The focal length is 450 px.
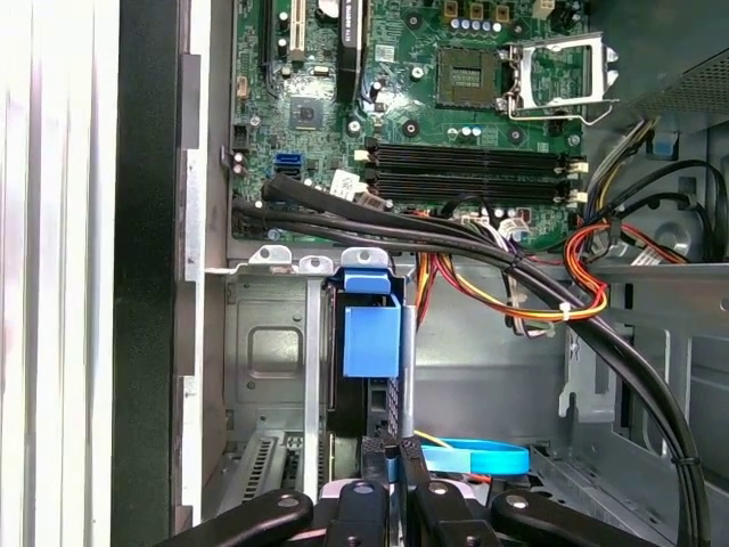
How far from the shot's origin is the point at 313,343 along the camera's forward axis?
0.169m

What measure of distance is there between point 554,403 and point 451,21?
0.288 metres

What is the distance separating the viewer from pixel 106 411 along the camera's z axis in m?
0.309

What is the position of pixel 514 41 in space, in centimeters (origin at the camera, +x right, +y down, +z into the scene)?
(10.5, -16.7, 31.4)

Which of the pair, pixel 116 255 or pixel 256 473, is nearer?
pixel 116 255

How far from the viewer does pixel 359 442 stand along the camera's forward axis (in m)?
0.171

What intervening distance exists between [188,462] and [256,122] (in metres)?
0.221

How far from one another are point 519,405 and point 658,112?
22.5 centimetres

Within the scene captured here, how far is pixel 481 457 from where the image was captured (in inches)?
6.32

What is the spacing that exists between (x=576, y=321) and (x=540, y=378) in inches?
4.46

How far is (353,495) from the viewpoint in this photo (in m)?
0.108

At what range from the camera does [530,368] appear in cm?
33.9

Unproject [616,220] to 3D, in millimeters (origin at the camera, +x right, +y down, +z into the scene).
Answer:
(158, -37, 280)

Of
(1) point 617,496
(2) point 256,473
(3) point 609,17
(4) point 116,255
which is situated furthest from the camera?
(3) point 609,17

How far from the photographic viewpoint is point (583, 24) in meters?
0.319

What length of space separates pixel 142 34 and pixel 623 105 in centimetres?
28.5

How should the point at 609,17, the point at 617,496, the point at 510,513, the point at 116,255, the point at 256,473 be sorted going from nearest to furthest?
the point at 510,513, the point at 116,255, the point at 256,473, the point at 617,496, the point at 609,17

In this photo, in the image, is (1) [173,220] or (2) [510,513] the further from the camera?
(1) [173,220]

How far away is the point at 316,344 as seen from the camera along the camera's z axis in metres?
0.169

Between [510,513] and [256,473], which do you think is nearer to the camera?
[510,513]

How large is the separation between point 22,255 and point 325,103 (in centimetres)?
23.0

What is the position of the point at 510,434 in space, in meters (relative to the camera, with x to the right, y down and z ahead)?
(0.110, 0.117, 0.336)

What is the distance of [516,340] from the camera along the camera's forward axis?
338mm
